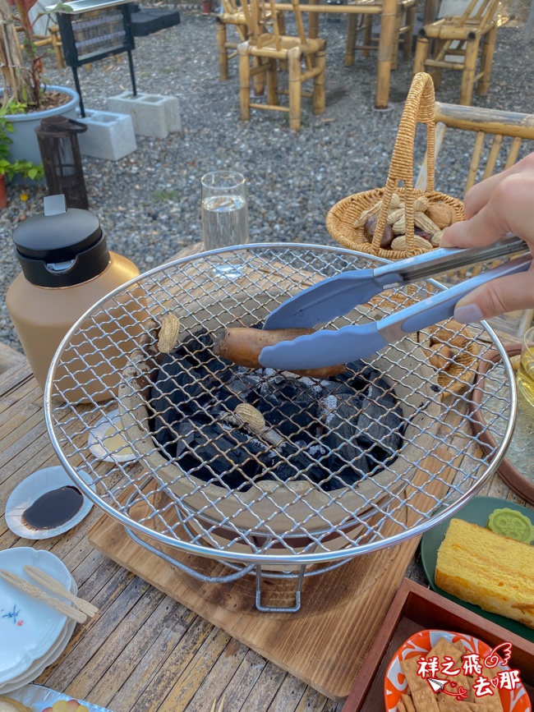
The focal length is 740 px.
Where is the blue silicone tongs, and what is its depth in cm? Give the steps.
Pixel: (367, 287)
Opposite edges: (259, 356), (525, 248)
Span in the image = √((525 − 259)² + (356 − 248)²) = 287 px
Physical span ≈ 20.9 cm
Distance = focal length × physical span ÷ span in the image = 740 × 20.9 ÷ 287 = 53.9 cm
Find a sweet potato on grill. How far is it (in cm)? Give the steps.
Pixel: (255, 342)
Opposite edges: (214, 337), (344, 366)
Span in the image = √((344 − 214)² + (366 − 337)²) = 133 px
Physical span ≈ 10.7 cm
Distance = focal length × physical span ÷ span in the image = 740 × 10.7 ÷ 133 = 59.5 cm
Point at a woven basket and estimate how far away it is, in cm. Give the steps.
Pixel: (397, 174)
Opposite edges: (364, 251), (431, 79)
Span in the image = √((431 − 364)² + (251 − 79)²) = 185 px
Physical span ≈ 21.1 cm
Distance = focal length × physical span ÷ span in the image = 740 × 21.1 ÷ 185 = 84.4 cm
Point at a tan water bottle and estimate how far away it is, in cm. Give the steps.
Pixel: (68, 296)
Opposite edges: (50, 195), (93, 399)
Span in the image = √((93 − 50)² + (399 − 195)²) = 208 px
Physical span ≈ 20.2 cm
Distance = focal length × physical span ÷ span in the image = 740 × 20.2 ÷ 208 = 71.9 cm
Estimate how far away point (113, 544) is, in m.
0.633
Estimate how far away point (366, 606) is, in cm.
59.9
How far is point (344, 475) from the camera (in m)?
0.611
